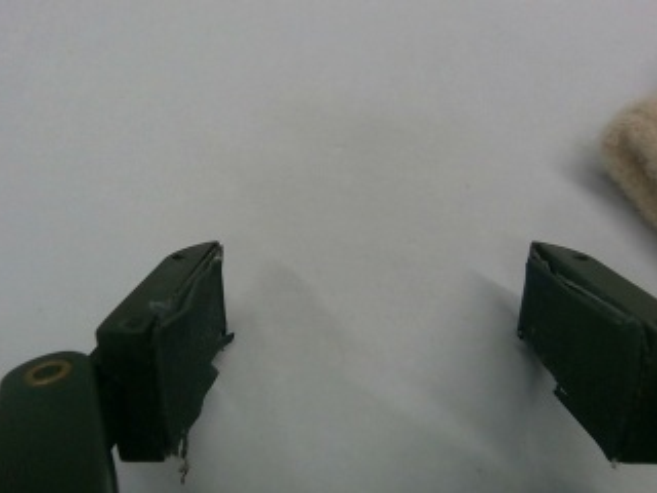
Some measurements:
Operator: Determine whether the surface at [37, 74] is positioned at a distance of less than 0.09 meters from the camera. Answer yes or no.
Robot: No.
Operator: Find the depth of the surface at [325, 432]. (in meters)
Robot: Roughly 0.095 meters.
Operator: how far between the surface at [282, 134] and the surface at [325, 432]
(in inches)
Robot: Roughly 3.4 inches.
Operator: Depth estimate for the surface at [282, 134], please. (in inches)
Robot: Roughly 5.4 inches.
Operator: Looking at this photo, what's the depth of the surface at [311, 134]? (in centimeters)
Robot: Roughly 13.6 centimeters.
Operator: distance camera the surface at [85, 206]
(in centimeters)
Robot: Roughly 12.4 centimeters.
